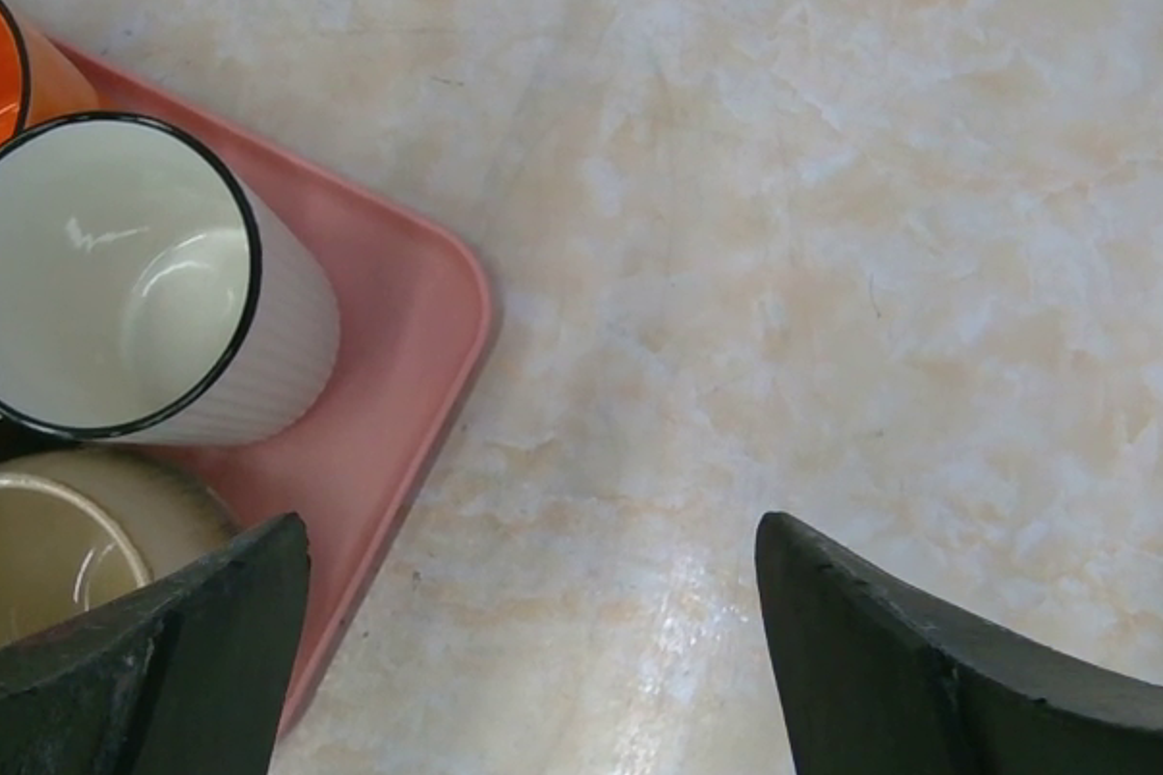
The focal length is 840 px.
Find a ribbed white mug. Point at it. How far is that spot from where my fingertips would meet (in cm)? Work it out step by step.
Where the fingertips would meet: at (531, 533), depth ≈ 14.9 cm
Ribbed white mug: at (135, 305), depth ≈ 31.3 cm
Ahead = object depth - fingertip depth = 31.3 - 14.9 = 16.4 cm
Right of the fingertips ≈ -15.4 cm
Down from the fingertips ≈ -6.3 cm
Distance = sqrt(ahead^2 + right^2 + down^2) = sqrt(16.4^2 + (-15.4)^2 + (-6.3)^2) = 23.4 cm
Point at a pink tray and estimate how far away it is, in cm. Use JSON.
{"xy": [334, 471], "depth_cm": 31.3}
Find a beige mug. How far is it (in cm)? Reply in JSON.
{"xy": [45, 536], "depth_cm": 25.2}
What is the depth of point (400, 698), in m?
0.307
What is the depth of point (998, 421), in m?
0.316
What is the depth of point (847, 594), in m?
0.107
